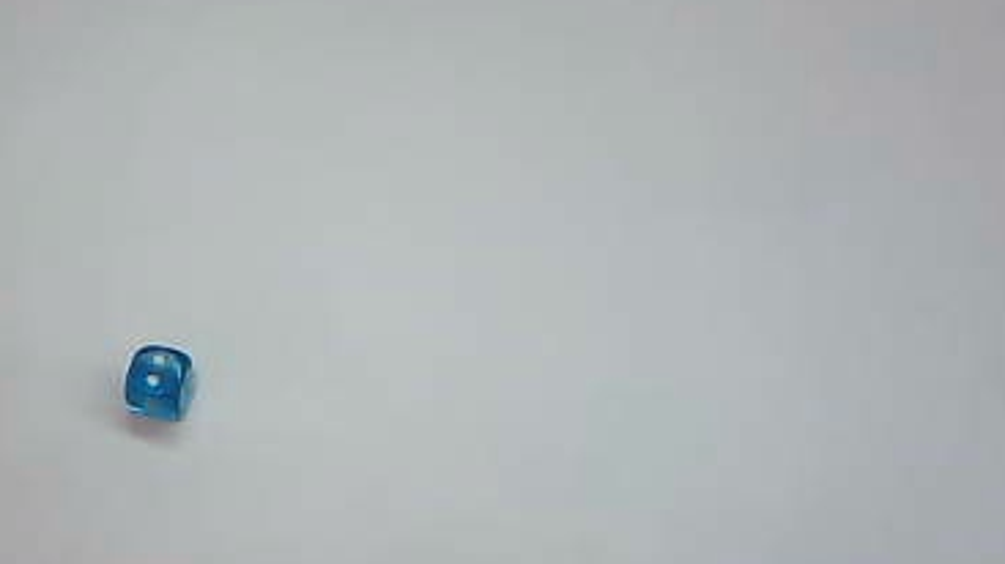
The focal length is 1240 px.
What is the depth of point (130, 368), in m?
0.253
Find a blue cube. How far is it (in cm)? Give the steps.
Pixel: (162, 376)
Endpoints: (151, 418), (168, 349)
Apparent size = sqrt((168 - 151)^2 + (418 - 349)^2) = 71 px
Physical size: about 1.5 cm
Depth = focal length * physical size / apparent size = 1240 * 1.5 / 71 = 26.2 cm
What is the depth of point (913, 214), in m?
0.302
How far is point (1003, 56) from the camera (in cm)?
33.1
